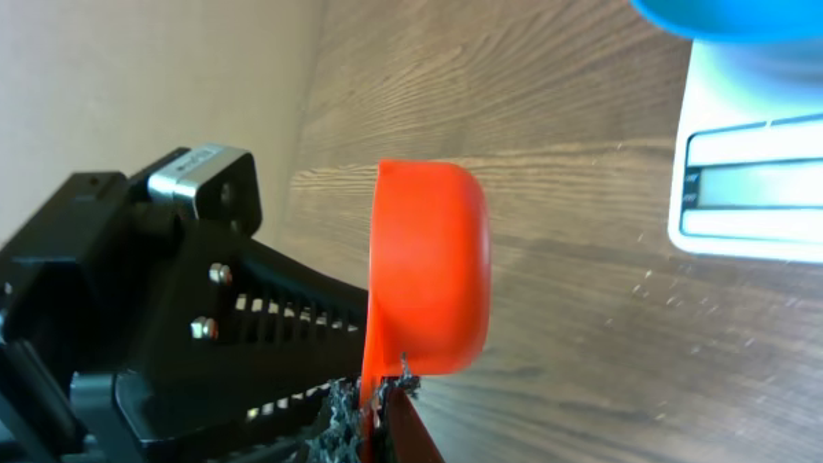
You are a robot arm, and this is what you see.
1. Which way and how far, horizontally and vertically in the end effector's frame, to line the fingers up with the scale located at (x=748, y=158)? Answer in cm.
Move the gripper 17.8 cm to the right and 2.0 cm up.
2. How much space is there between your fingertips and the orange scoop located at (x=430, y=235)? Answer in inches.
Estimated at 1.6 in.
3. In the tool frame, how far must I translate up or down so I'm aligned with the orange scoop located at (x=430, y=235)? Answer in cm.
Go 3.0 cm up.
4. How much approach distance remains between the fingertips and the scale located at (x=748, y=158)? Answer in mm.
The scale located at (x=748, y=158) is 142 mm ahead.
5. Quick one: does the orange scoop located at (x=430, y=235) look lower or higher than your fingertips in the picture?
In the picture, the orange scoop located at (x=430, y=235) appears higher than the fingertips.
